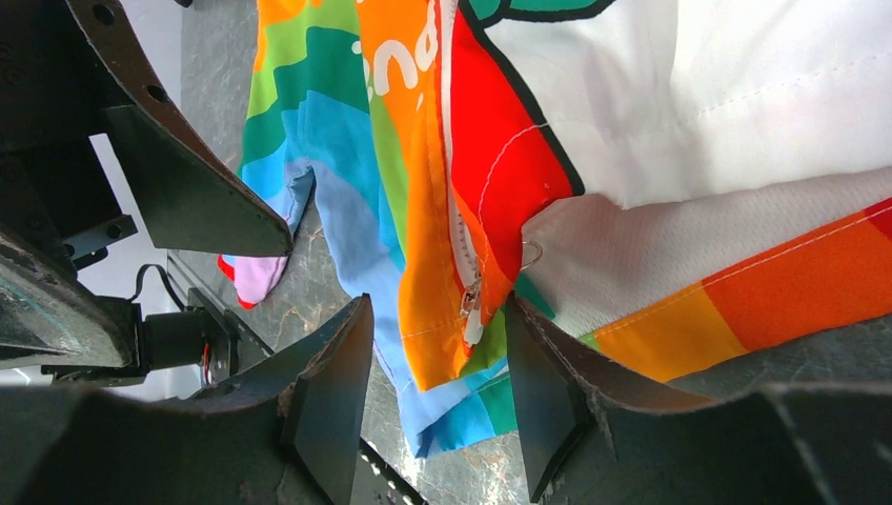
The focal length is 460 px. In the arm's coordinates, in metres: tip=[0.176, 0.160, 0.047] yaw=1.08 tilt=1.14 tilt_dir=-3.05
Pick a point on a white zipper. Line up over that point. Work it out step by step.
White zipper: pixel (463, 247)
Where the gripper would land: (467, 301)
Offset right in the picture ≈ -0.005 m
Offset up in the picture ≈ 0.019 m
Picture right, in the arm's axes = (cos(yaw), sin(yaw)) = (cos(1.08), sin(1.08)) = (0.471, 0.882)
Picture up, in the arm's axes = (-sin(yaw), cos(yaw)) = (-0.882, 0.471)
Move = offset right · picture right + offset up · picture up = -0.005 · (0.471, 0.882) + 0.019 · (-0.882, 0.471) = (-0.019, 0.005) m
New position = tip + move = (0.176, 0.160) + (-0.019, 0.005) = (0.157, 0.165) m
Length of the move = √((-0.019)² + 0.005²) = 0.01965 m
Already lined up (within 0.02 m)? 0.01965 < 0.02, so yes
